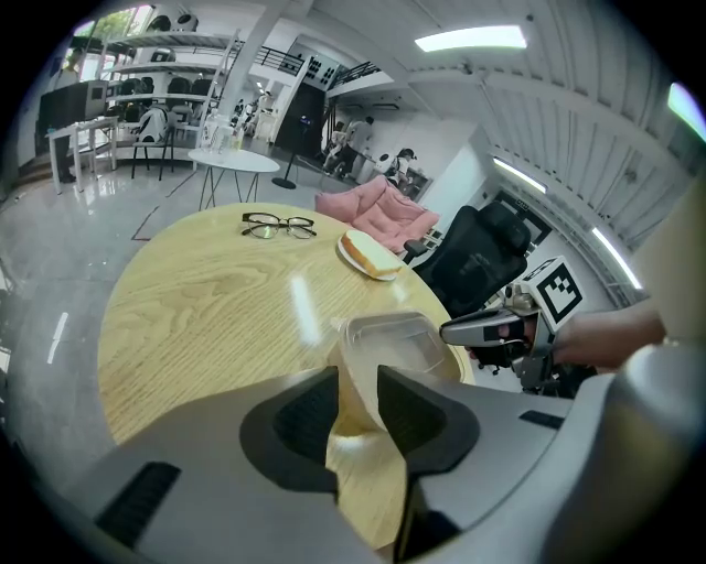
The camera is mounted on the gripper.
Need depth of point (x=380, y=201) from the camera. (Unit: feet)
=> Point (x=380, y=201) sits about 4.2 ft away.
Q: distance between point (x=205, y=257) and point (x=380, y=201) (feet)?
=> ~4.4 ft
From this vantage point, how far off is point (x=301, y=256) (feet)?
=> 0.9 ft from the camera.
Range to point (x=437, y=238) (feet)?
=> Its depth is about 11.7 ft.
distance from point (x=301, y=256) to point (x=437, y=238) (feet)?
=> Straight line: 13.0 ft.
